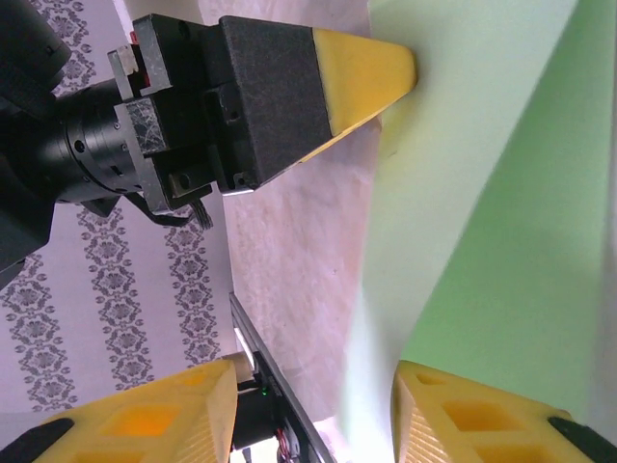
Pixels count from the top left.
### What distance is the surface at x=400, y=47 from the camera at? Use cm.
approx. 13.8 centimetres

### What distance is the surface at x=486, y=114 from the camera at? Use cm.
approx. 12.2 centimetres

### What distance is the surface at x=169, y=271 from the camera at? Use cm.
approx. 70.6 centimetres

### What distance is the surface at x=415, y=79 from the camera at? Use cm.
approx. 14.9 centimetres

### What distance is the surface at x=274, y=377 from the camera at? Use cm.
approx. 47.0 centimetres

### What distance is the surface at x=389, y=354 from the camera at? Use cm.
approx. 20.5 centimetres

